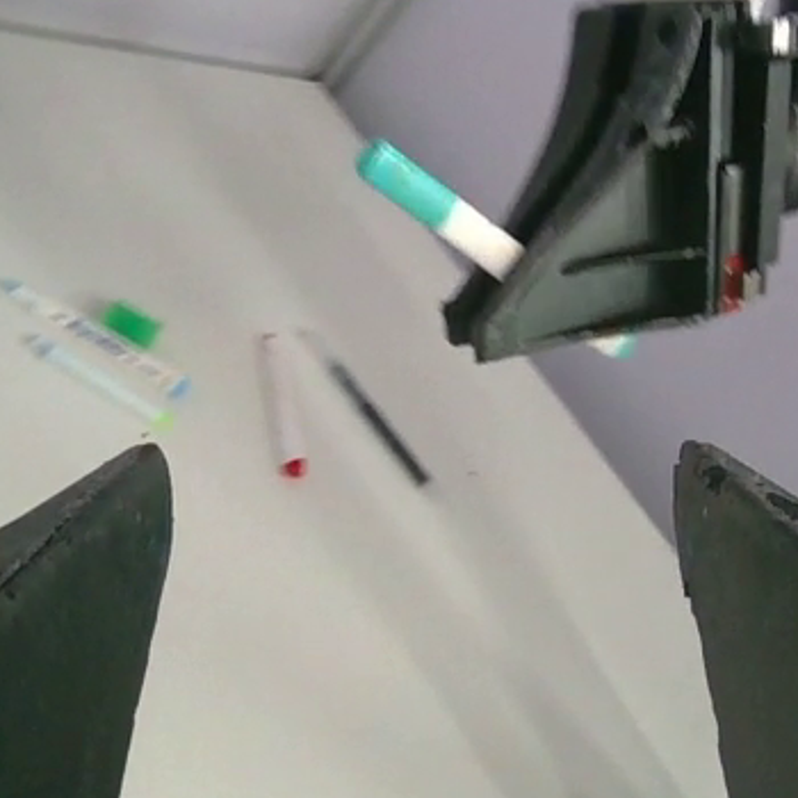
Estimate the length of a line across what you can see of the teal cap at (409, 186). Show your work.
Physical size ≈ 3.0 cm
Edges: (362, 151), (448, 215)
Size in pixels = √((448 - 362)² + (215 - 151)²) = 107 px
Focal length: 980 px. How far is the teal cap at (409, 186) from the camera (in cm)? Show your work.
Distance from the camera = focal length × physical size / size in pixels = 980 × 3.0 / 107 = 27.5 cm
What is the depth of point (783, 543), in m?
0.10
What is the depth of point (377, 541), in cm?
58.2
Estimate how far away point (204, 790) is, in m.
0.41
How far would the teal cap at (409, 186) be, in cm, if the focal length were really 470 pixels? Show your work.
Distance from the camera = focal length × physical size / size in pixels = 470 × 3.0 / 107 = 13.2 cm
